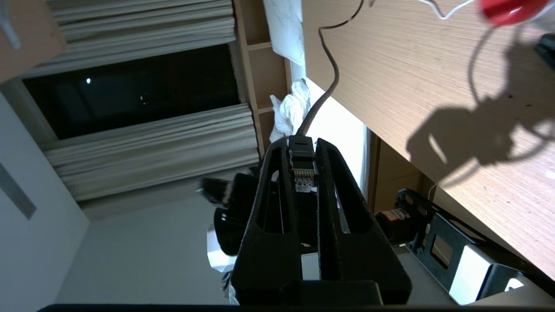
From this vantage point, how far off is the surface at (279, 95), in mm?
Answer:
2500 mm
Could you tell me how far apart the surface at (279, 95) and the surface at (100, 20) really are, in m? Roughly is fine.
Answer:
1.46 m
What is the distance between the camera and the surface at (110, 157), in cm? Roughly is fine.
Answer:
246 cm
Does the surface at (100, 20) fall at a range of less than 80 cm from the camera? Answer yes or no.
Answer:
no
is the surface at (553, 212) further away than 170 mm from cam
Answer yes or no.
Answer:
yes
